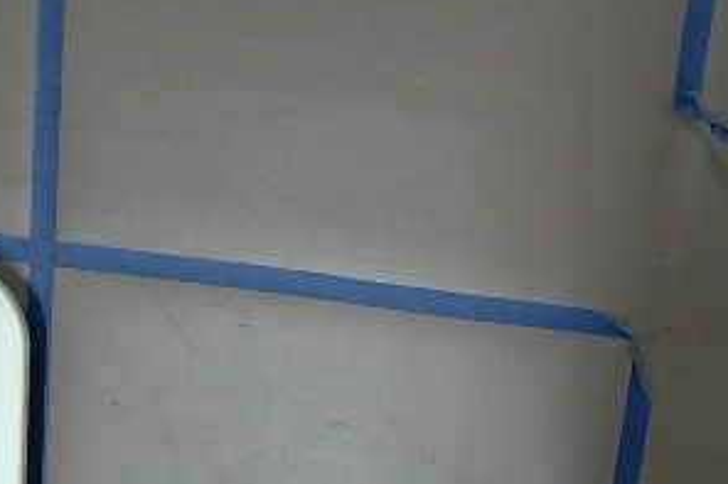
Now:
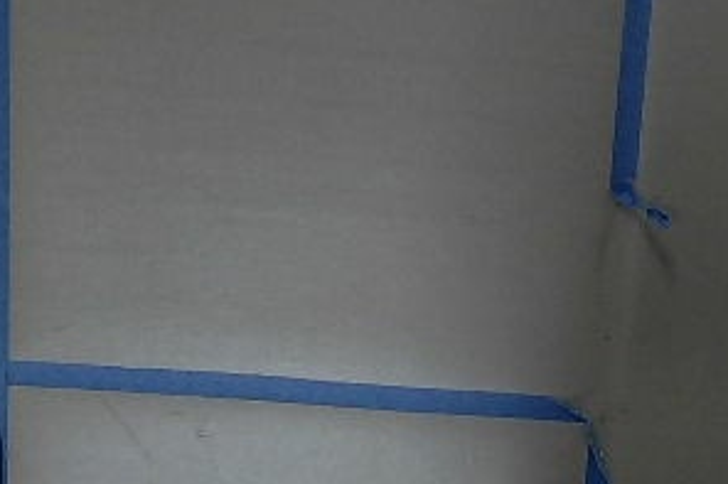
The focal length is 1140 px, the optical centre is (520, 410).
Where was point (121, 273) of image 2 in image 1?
[172, 159]
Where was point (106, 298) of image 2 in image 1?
[156, 184]
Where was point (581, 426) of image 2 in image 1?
[627, 342]
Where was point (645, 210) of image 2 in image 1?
[708, 124]
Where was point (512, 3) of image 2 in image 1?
out of view
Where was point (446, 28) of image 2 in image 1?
out of view
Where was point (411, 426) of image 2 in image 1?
[455, 332]
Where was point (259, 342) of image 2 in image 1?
[307, 238]
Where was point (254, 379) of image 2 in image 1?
[300, 275]
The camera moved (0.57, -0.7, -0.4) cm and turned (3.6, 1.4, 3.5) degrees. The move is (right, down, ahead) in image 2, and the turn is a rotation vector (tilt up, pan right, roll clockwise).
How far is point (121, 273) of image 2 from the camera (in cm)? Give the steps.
In image 1: (172, 159)
Lens distortion: small
With the camera's turn undone = (172, 159) rotated by (-3.6, -1.4, -3.5) degrees = (133, 254)
Parallax in y = 254 − 273 = -19 px
Pixels from centre = 254 − 410 = -156 px
Depth = (focal length × move down − pixels from centre × move ahead) / parallax = (1140 × (-0.7) − (-156) × (-0.4)) / (-19) = (-798 − 62.4) / (-19) = -860.4 / (-19) = 45.3 cm
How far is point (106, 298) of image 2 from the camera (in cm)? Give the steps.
In image 1: (156, 184)
Lens distortion: small
With the camera's turn undone = (156, 184) rotated by (-3.6, -1.4, -3.5) degrees = (118, 279)
Parallax in y = 279 − 298 = -19 px
Pixels from centre = 279 − 410 = -131 px
Depth = (focal length × move down − pixels from centre × move ahead) / parallax = (1140 × (-0.7) − (-131) × (-0.4)) / (-19) = (-798 − 52.4) / (-19) = -850.4 / (-19) = 44.8 cm
